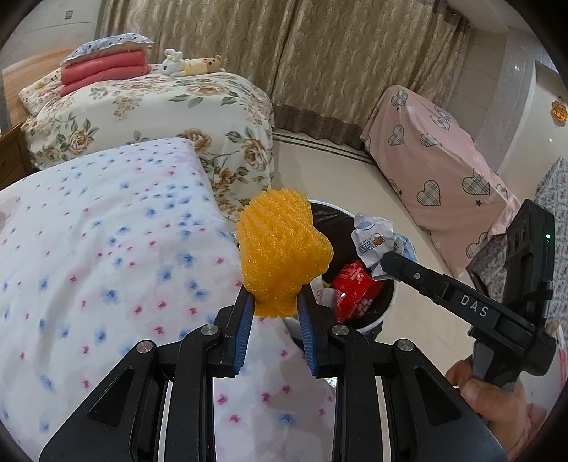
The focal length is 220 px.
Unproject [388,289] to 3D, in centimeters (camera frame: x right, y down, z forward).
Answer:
(14.8, 7.0, 24.7)

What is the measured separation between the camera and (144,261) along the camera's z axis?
0.172m

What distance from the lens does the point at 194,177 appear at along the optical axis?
0.884ft

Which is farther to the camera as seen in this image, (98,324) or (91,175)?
(91,175)

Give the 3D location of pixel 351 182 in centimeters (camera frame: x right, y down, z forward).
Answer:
(56.9, -37.1, 148.0)

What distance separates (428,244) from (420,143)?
2.337 ft

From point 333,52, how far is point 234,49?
2.760ft

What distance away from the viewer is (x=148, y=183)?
0.247m

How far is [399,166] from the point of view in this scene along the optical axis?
56.28 inches

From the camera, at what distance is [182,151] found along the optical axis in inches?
12.47

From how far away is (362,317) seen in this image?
25.3 centimetres

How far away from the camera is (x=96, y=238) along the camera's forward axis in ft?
0.568

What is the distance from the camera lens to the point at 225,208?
3.103 feet

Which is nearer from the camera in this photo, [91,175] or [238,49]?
[91,175]

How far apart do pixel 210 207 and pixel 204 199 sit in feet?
0.050

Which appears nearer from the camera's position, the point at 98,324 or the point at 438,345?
the point at 98,324

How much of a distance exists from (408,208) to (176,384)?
1693mm

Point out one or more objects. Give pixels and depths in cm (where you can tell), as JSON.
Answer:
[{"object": "trash bin", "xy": [384, 309], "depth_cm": 22.0}, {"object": "floral bed", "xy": [149, 106], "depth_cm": 67.0}, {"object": "orange foam fruit net", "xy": [283, 248]}, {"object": "dotted white bed", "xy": [89, 248], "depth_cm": 16.2}]
